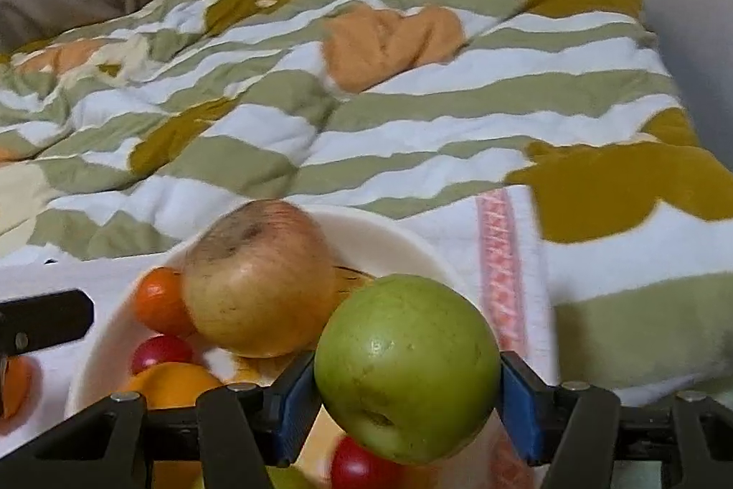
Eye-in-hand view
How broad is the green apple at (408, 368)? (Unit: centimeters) ~4.4 centimetres
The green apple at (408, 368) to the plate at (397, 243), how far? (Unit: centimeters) ~14.2 centimetres
